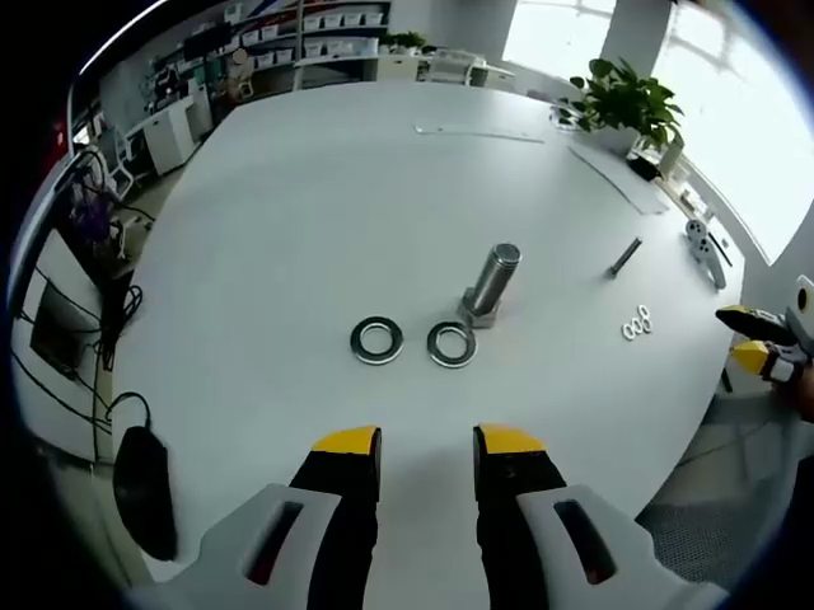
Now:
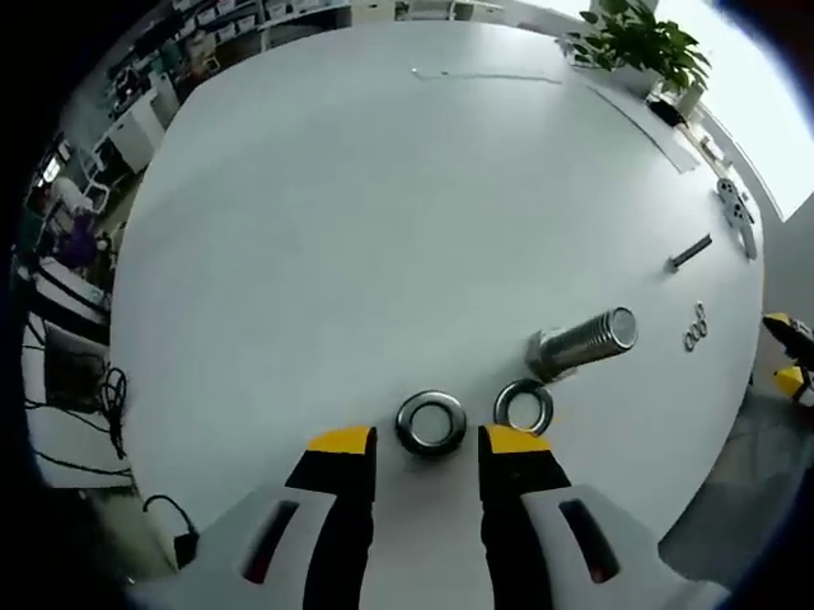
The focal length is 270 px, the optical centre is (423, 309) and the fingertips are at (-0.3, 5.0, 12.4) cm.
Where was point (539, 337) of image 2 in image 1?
[467, 292]
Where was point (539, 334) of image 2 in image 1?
[467, 290]
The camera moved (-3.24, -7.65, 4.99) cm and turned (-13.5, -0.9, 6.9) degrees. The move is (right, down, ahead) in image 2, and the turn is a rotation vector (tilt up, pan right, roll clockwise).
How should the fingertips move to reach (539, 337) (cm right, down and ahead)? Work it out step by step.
Match in image 1: (467, 292)
Lens distortion: small
Without the rotation = (467, 292) rotated by (13.5, 0.9, -6.9) degrees = (467, 220)
Shift in y = 220 - 337 = -117 px
Pixels from centre = 220 - 309 = -89 px
Depth = (focal length · move down - pixels from centre · move ahead) / shift = (270 · (-7.65) - (-89) · 4.99) / (-117) = (-2065.5 - (-444.11)) / (-117) = -1621.39 / (-117) = 13.9 cm
Right of the camera ≈ 6.4 cm
Down from the camera ≈ 1.6 cm
From the fingertips = (right, down, depth) - fingertips = (6.4, 1.6, 13.9) - (-0.3, 5.0, 12.4) = (6.7, -3.4, 1.5) cm
Between the fingers? no
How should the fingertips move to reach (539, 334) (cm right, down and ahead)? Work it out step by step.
Match in image 1: (467, 290)
Lens distortion: small
Without the rotation = (467, 290) rotated by (13.5, 0.9, -6.9) degrees = (467, 218)
Shift in y = 218 - 334 = -116 px
Pixels from centre = 218 - 309 = -91 px
Depth = (focal length · move down - pixels from centre · move ahead) / shift = (270 · (-7.65) - (-91) · 4.99) / (-116) = (-2065.5 - (-454.09)) / (-116) = -1611.41 / (-116) = 13.9 cm
Right of the camera ≈ 6.5 cm
Down from the camera ≈ 1.4 cm
From the fingertips = (right, down, depth) - fingertips = (6.5, 1.4, 13.9) - (-0.3, 5.0, 12.4) = (6.8, -3.6, 1.5) cm
Between the fingers? no
